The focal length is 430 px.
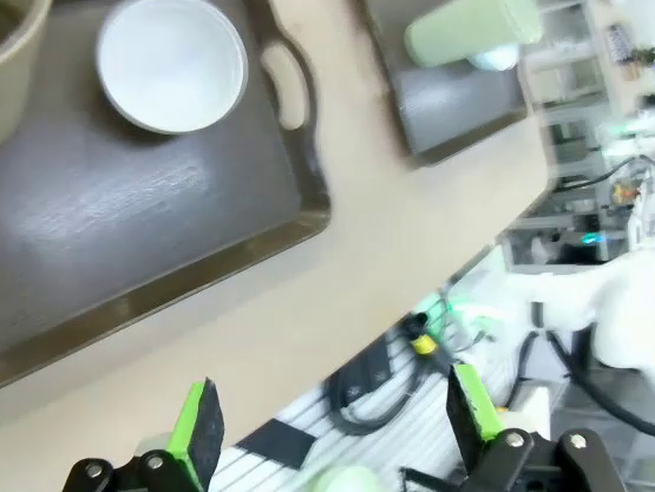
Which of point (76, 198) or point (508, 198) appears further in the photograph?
point (508, 198)

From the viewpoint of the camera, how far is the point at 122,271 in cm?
30.5

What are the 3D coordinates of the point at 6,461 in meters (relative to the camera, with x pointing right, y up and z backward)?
(-0.247, -0.170, -0.234)

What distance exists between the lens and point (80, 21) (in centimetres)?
27.1

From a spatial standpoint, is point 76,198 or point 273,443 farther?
point 273,443

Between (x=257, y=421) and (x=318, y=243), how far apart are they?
18.7cm

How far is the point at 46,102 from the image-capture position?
26.1cm

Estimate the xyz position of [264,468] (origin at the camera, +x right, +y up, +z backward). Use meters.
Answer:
(-0.087, -0.318, -0.549)

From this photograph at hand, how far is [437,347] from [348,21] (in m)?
0.547

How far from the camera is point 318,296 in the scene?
1.421ft

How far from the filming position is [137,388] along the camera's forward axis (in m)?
0.313

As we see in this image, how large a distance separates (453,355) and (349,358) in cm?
41.9

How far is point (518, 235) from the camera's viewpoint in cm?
257.8

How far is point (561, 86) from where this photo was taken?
3.125 m

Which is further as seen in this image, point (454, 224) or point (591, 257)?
point (591, 257)

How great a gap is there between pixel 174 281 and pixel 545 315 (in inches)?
26.68

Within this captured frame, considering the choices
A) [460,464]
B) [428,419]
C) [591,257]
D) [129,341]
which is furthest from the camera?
[591,257]

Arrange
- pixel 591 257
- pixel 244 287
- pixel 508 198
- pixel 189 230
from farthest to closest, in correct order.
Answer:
pixel 591 257 > pixel 508 198 > pixel 244 287 > pixel 189 230

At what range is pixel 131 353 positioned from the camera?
1.022 ft

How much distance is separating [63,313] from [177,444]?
23.6 centimetres

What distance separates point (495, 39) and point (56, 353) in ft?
1.716

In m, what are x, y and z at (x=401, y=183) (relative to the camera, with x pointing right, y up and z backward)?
(0.091, 0.076, -0.514)

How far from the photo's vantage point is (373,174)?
1.584 feet
